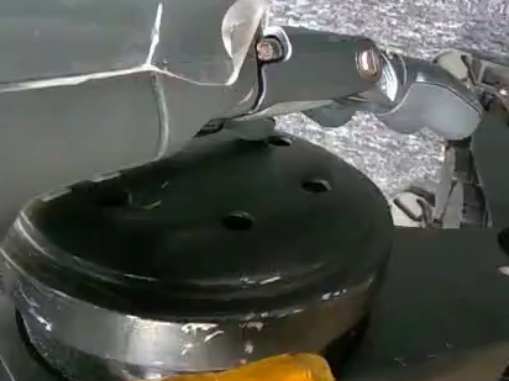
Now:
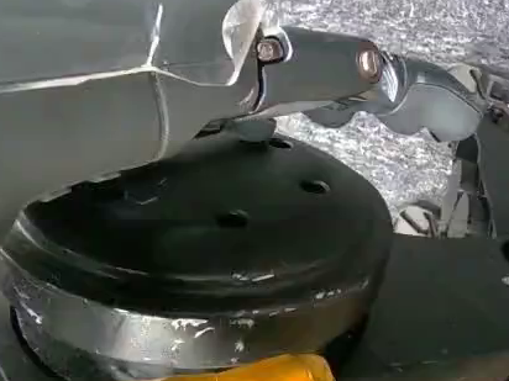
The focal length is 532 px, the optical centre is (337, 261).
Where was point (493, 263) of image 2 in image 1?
[490, 253]
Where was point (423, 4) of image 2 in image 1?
out of view
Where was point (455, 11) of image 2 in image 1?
out of view
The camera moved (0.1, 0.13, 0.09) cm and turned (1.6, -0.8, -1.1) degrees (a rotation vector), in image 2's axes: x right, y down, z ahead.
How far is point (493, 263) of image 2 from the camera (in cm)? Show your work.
Same point in image 1: (490, 253)
Lens distortion: small
Corrected for the turn = (490, 253) rotated by (-1.6, 0.8, 1.1) degrees = (498, 271)
Disparity in y = 271 − 263 = 8 px, too small to triangulate
Depth ≈ 11.0 cm
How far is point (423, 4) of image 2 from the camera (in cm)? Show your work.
Same point in image 1: out of view, so can't triangulate
Depth ≈ 24.6 cm
